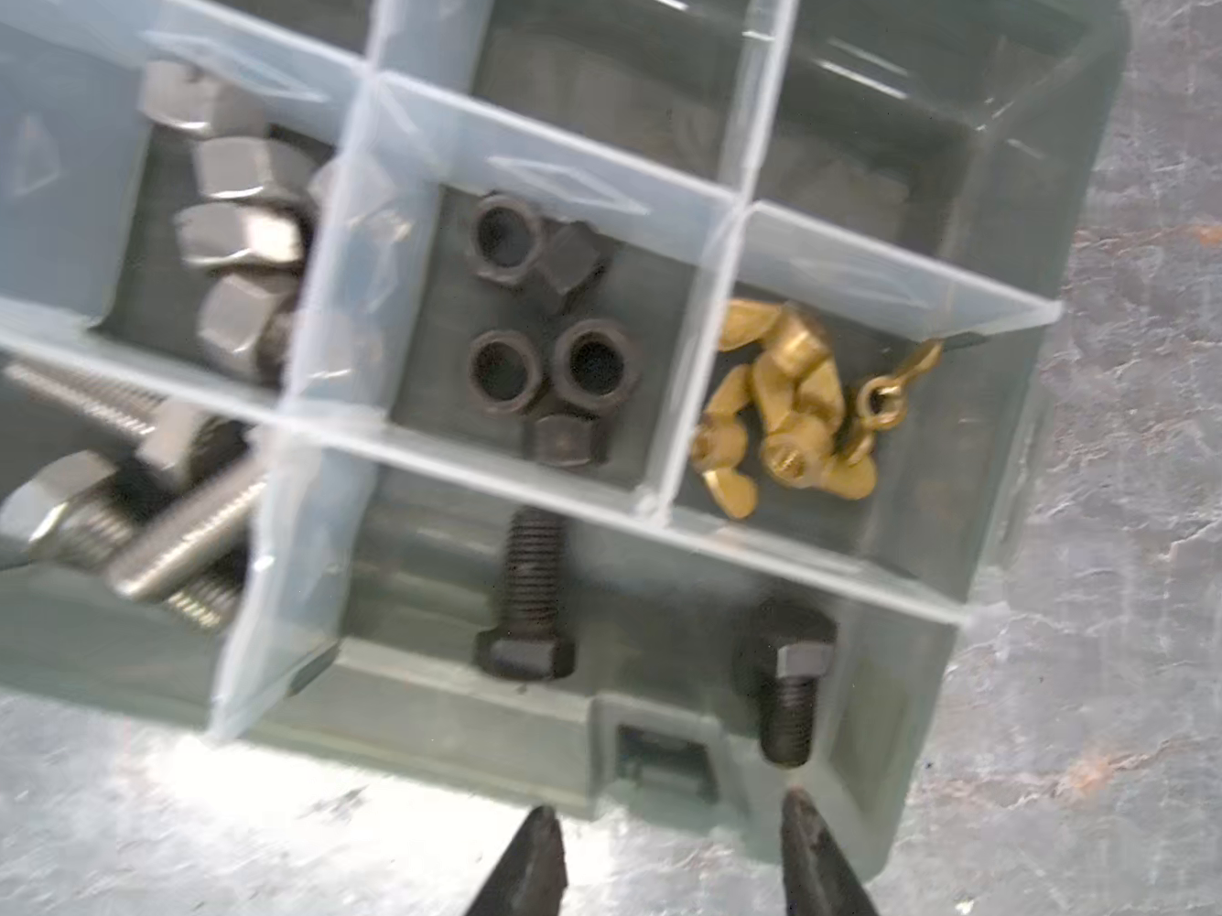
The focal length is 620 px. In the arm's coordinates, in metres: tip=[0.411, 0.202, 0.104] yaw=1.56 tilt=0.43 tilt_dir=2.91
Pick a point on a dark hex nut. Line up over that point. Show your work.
Dark hex nut: pixel (573, 257)
Going straight down, the gripper lands at: (640, 665)
Offset right in the image ≈ -0.020 m
Offset up in the image ≈ 0.103 m
Image right, in the arm's axes = (cos(yaw), sin(yaw)) = (cos(1.56), sin(1.56)) = (0.011, 1.000)
Image up, in the arm's axes = (-sin(yaw), cos(yaw)) = (-1.000, 0.011)
Move = offset right × image right + offset up × image up = -0.020 × (0.011, 1.000) + 0.103 × (-1.000, 0.011) = (-0.103, -0.019) m
Target = tip + move = (0.411, 0.202) + (-0.103, -0.019) = (0.308, 0.183) m
Length of the move = √((-0.103)² + (-0.019)²) = 0.105 m
Lined up already (within 0.02 m)? 0.105 ≥ 0.02, so no
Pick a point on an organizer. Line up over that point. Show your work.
Organizer: pixel (823, 135)
Going straight down, the gripper lands at: (640, 665)
Offset right in the image ≈ 0.049 m
Offset up in the image ≈ 0.144 m
Image right, in the arm's axes = (cos(yaw), sin(yaw)) = (cos(1.56), sin(1.56)) = (0.011, 1.000)
Image up, in the arm's axes = (-sin(yaw), cos(yaw)) = (-1.000, 0.011)
Move = offset right × image right + offset up × image up = 0.049 × (0.011, 1.000) + 0.144 × (-1.000, 0.011) = (-0.143, 0.051) m
Target = tip + move = (0.411, 0.202) + (-0.143, 0.051) = (0.268, 0.253) m
Length of the move = √((-0.143)² + 0.051²) = 0.152 m
Lined up already (within 0.02 m)? 0.152 ≥ 0.02, so no
